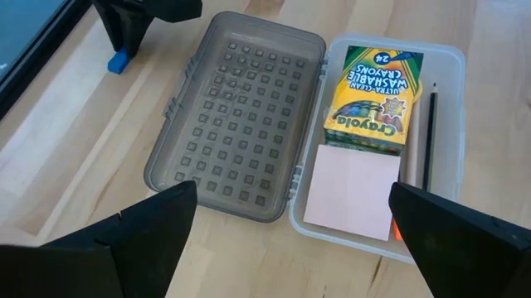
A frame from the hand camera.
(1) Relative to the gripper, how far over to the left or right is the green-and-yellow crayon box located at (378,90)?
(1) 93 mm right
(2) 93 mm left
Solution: 1
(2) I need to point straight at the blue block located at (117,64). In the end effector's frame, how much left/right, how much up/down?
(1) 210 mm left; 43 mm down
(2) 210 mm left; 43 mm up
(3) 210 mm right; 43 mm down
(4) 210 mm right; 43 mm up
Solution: 2
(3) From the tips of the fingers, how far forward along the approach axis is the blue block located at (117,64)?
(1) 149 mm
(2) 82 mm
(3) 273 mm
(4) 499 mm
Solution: 3
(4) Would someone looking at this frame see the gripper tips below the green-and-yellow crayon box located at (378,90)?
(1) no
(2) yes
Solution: 2
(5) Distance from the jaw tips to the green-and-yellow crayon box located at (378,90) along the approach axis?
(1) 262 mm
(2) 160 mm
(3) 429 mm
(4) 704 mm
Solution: 2
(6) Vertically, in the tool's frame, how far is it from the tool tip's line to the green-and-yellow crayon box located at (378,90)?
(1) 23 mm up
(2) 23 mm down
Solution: 1
